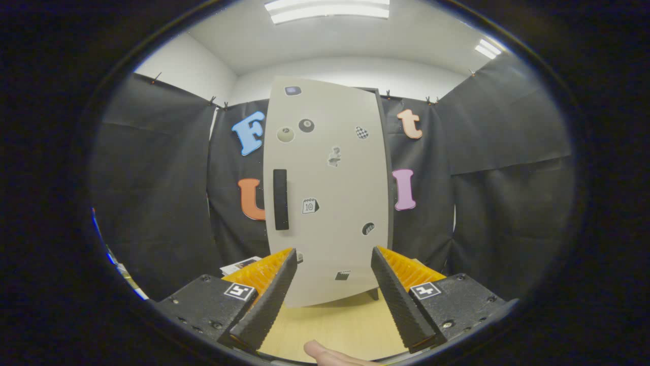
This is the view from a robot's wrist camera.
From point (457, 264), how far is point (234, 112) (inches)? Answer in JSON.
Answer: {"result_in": 91.1}
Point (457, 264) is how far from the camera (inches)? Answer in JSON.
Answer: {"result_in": 36.2}
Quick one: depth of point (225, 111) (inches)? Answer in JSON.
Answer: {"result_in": 41.2}
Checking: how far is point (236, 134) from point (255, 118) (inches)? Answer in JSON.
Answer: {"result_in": 7.9}
